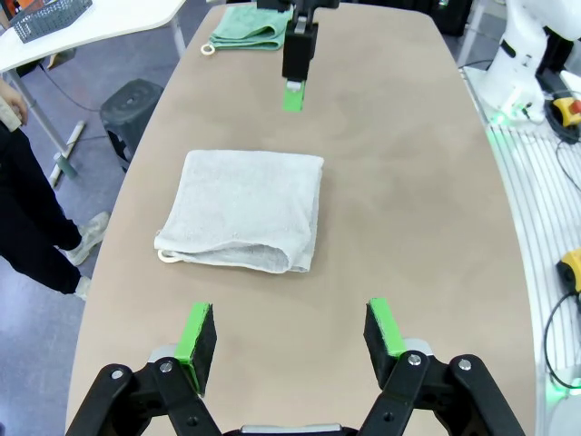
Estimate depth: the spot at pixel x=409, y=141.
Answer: 484 millimeters
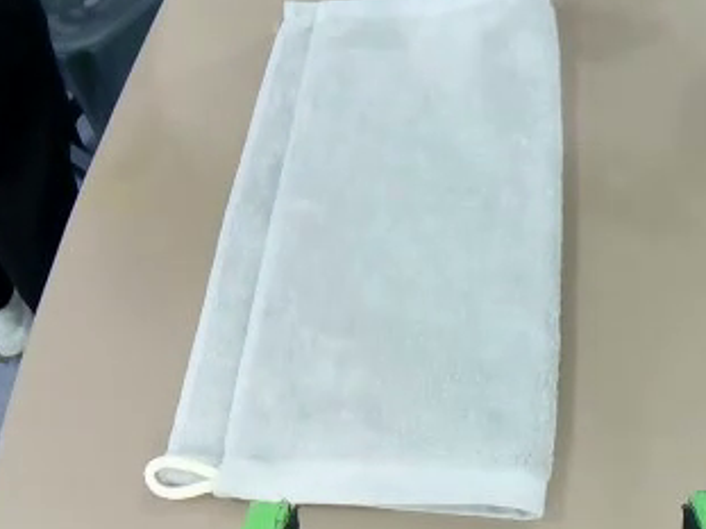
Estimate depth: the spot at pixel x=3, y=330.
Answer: 1383 millimeters
